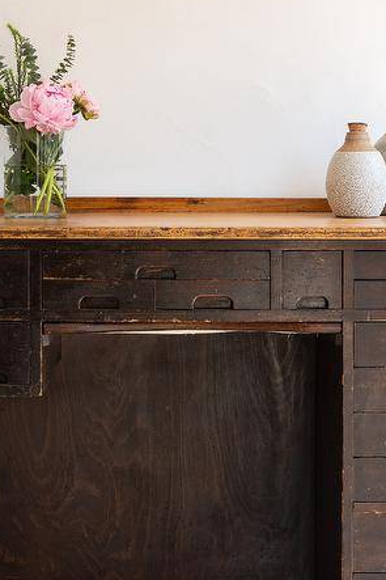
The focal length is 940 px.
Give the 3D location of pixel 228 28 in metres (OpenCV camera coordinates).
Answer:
(0.09, -0.65, 2.29)

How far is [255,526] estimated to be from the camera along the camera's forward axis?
2.43m

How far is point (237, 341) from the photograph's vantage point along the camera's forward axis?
7.80ft

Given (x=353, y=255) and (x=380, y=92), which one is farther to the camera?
(x=380, y=92)

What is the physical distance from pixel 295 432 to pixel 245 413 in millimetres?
135

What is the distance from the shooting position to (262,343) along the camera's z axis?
7.80ft

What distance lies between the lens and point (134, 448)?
2.41 m

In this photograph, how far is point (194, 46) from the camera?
7.54ft

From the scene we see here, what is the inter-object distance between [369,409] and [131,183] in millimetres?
813

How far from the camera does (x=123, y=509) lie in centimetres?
243

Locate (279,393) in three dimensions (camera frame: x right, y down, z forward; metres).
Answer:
(0.22, 0.26, 2.39)

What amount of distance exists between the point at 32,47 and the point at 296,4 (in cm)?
67

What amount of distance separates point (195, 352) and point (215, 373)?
73mm

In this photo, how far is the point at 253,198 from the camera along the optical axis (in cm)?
234

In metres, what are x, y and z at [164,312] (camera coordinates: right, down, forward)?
(-0.06, 0.05, 1.95)

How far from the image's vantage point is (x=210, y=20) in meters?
2.29

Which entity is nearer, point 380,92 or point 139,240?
point 139,240

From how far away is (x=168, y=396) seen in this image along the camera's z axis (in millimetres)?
2393

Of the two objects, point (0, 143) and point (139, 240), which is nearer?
point (139, 240)

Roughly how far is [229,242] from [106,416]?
69cm

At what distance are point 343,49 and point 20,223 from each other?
921 millimetres
